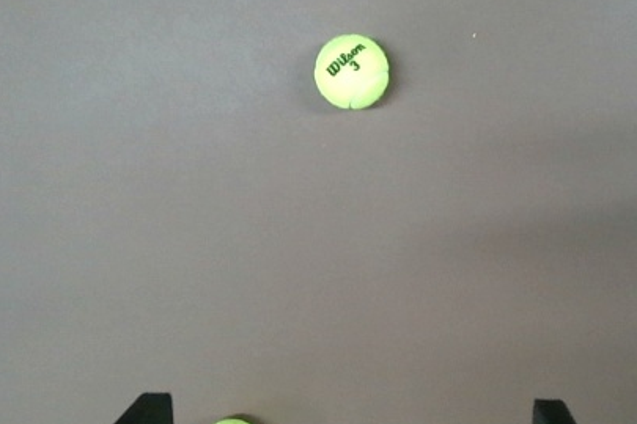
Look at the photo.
How wide does the tennis ball at pixel <349, 71> measure in cm? Digits only.
6.6
If I'm looking through this camera, how far away is the tennis ball at pixel <349, 71> in cm? Digits only.
54.3
